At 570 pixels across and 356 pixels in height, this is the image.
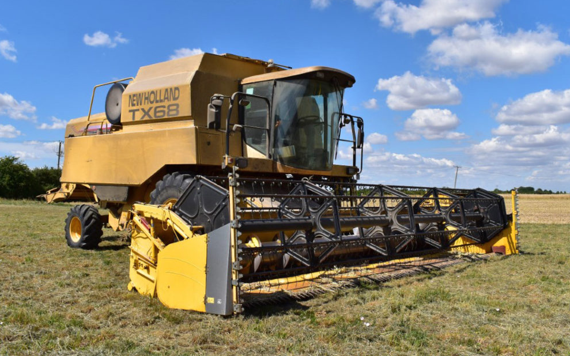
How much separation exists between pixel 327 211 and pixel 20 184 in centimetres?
3343

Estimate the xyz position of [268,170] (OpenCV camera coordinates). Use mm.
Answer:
(-233, -109, 6540)

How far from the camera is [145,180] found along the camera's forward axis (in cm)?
720

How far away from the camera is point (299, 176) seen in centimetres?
739

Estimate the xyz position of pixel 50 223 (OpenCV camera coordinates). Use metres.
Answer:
(-6.92, 1.34, 13.83)

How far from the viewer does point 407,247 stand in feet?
23.4

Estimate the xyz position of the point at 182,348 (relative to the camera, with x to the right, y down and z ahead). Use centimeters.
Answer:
(-69, 115, 316)

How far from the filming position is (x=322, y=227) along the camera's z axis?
4.88 m

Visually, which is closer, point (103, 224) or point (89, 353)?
point (89, 353)

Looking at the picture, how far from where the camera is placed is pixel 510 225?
25.1 feet

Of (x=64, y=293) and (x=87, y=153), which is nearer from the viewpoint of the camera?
(x=64, y=293)

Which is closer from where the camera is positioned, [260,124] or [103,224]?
[260,124]

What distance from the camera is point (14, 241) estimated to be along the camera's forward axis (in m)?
9.05

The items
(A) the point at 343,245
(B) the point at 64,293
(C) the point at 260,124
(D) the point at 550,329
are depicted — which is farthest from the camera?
(C) the point at 260,124

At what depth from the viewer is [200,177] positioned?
472cm

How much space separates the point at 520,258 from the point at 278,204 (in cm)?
390

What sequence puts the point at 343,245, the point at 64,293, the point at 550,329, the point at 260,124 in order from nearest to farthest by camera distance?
the point at 550,329 → the point at 64,293 → the point at 343,245 → the point at 260,124

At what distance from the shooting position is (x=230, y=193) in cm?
398

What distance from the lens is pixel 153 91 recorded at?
7.41 meters

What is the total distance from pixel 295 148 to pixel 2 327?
168 inches

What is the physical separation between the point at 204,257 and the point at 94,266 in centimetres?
344

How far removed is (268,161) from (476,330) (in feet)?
12.2

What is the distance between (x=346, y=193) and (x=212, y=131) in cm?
268
